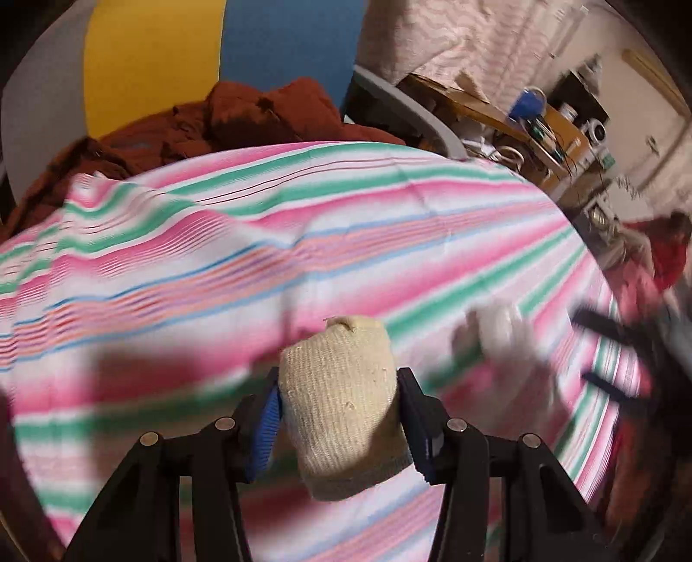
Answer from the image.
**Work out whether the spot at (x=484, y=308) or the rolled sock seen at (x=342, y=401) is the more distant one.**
spot at (x=484, y=308)

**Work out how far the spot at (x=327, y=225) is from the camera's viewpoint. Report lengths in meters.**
0.194

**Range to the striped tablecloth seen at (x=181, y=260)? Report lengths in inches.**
6.0

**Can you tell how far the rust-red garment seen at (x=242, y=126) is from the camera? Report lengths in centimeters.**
26.8

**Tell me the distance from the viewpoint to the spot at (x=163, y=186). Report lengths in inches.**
6.9

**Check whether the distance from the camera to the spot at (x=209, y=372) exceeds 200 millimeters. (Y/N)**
N

